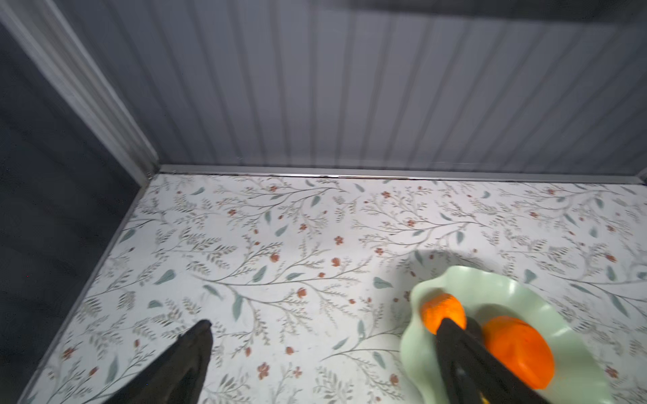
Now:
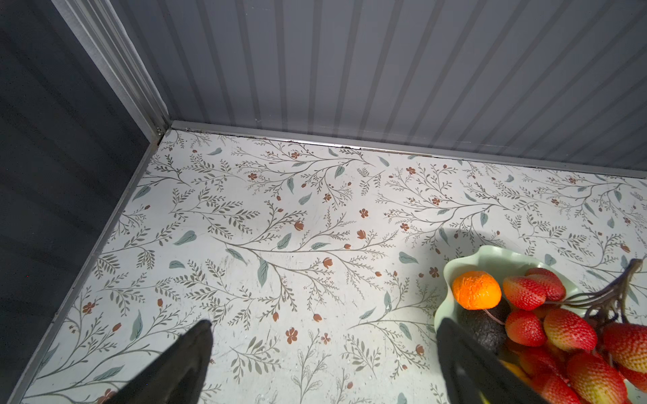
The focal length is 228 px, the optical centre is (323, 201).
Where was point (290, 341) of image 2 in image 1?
[261, 377]
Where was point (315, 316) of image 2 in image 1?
[288, 349]
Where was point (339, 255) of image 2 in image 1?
[313, 285]
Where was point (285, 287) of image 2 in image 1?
[259, 320]
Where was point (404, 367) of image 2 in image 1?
[378, 399]
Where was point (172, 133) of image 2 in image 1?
[159, 177]
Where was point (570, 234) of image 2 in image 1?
[550, 247]
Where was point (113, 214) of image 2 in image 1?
[102, 258]
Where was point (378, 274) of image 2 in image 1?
[352, 301]
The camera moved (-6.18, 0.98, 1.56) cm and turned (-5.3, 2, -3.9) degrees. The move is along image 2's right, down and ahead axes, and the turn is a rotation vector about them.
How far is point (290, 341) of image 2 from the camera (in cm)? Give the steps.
Same point in image 1: (261, 377)
Lens distortion: small, but non-square pixels can throw off triangulation
Depth by eye ≈ 29.7 cm
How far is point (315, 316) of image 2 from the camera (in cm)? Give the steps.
Same point in image 1: (288, 349)
Lens distortion: small, but non-square pixels can throw off triangulation
Depth by eye ≈ 31.5 cm
